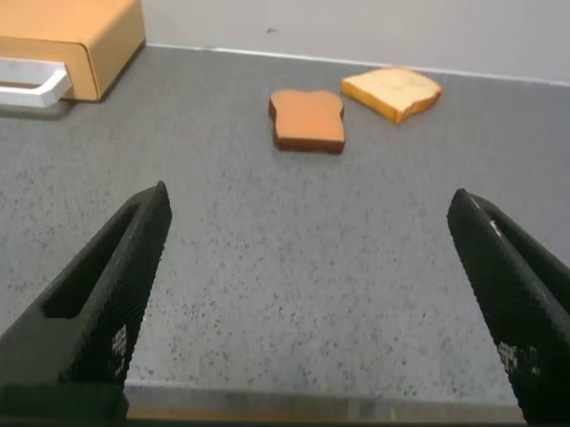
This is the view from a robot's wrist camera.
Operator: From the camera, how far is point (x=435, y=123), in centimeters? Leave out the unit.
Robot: 53.2
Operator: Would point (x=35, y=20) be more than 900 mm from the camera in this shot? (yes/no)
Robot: no
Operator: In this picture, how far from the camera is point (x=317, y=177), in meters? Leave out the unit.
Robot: 0.423
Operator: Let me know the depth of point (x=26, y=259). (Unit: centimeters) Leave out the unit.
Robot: 31.3
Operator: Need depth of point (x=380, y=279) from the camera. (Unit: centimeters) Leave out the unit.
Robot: 33.0
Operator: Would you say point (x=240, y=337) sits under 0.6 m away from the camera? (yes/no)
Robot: yes
